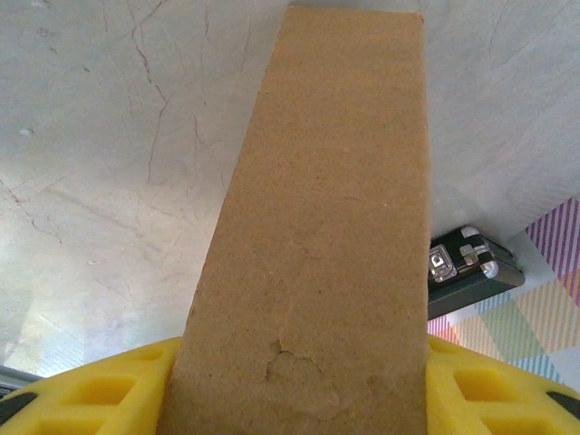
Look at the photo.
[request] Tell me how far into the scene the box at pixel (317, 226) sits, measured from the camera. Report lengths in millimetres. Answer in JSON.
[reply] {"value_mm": 83}
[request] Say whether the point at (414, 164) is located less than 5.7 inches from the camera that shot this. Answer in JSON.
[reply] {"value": true}
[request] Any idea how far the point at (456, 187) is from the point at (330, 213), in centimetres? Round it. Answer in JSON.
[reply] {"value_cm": 28}
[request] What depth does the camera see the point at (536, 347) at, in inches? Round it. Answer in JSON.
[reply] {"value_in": 21}
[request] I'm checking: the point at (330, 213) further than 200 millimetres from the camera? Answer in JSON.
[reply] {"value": false}
